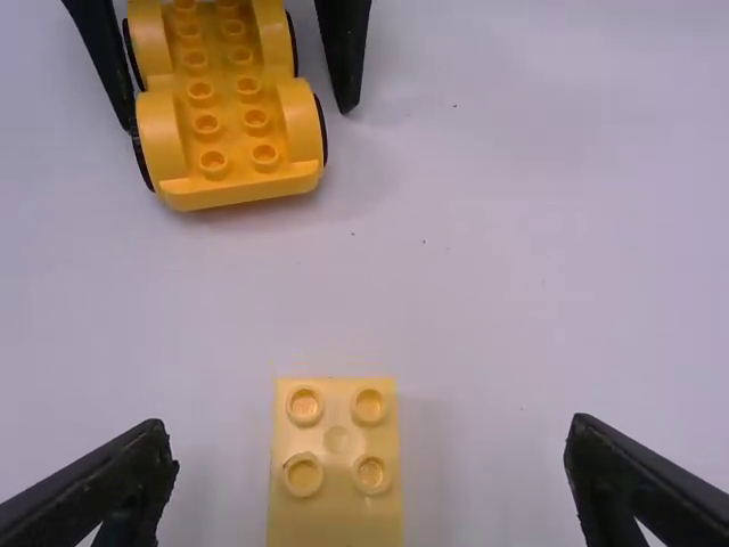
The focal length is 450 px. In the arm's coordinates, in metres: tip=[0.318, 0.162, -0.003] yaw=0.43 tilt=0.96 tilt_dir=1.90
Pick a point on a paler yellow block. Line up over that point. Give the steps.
Paler yellow block: at (335, 496)
Going straight down, the gripper lands at: (360, 451)
Offset right in the image ≈ -0.005 m
Offset up in the image ≈ -0.010 m
Image right, in the arm's axes = (cos(yaw), sin(yaw)) = (cos(0.43), sin(0.43)) = (0.909, 0.417)
Image up, in the arm's axes = (-sin(yaw), cos(yaw)) = (-0.417, 0.909)
Move = offset right × image right + offset up × image up = -0.005 × (0.909, 0.417) + (-0.010) × (-0.417, 0.909) = (0.000, -0.011) m
Target = tip + move = (0.318, 0.162) + (0.000, -0.011) = (0.318, 0.151) m
Distance to move = √(0.000² + (-0.011)²) = 0.011 m
Already lined up (within 0.02 m)? 0.011 < 0.02, so yes
